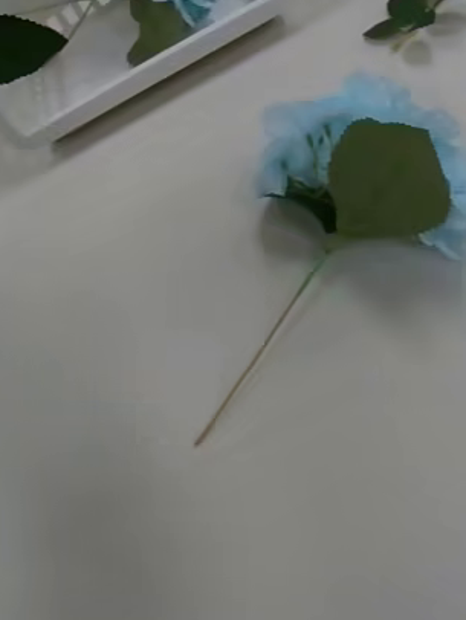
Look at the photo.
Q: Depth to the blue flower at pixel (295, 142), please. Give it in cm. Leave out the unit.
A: 45.4
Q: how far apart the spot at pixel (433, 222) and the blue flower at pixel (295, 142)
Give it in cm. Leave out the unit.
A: 11.8
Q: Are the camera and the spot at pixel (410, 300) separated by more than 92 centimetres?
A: No.
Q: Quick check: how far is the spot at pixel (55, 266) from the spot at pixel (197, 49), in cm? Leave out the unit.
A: 28.3
